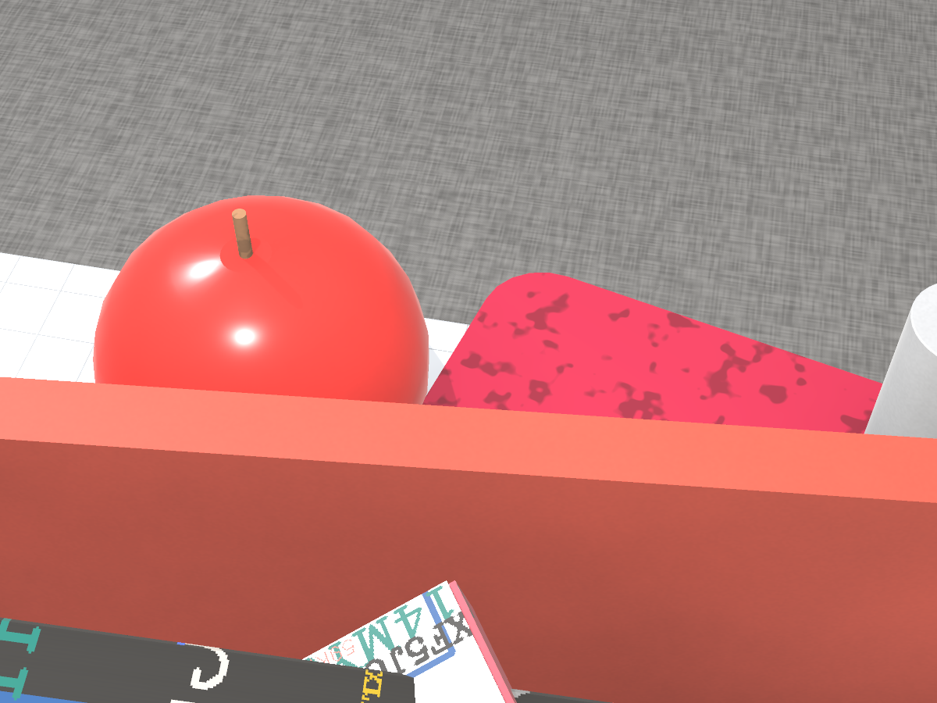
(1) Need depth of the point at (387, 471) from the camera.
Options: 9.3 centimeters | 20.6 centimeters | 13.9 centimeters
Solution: 20.6 centimeters
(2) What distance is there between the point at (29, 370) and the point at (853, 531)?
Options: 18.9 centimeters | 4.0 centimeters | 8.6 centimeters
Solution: 18.9 centimeters
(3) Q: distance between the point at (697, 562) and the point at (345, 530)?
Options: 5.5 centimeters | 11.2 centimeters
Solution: 5.5 centimeters
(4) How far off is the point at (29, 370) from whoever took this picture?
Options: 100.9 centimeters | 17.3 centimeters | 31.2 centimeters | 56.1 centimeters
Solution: 31.2 centimeters
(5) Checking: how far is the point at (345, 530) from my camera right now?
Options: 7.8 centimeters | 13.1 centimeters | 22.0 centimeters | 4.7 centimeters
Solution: 22.0 centimeters
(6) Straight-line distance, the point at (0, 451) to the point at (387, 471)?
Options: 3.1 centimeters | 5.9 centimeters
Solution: 5.9 centimeters
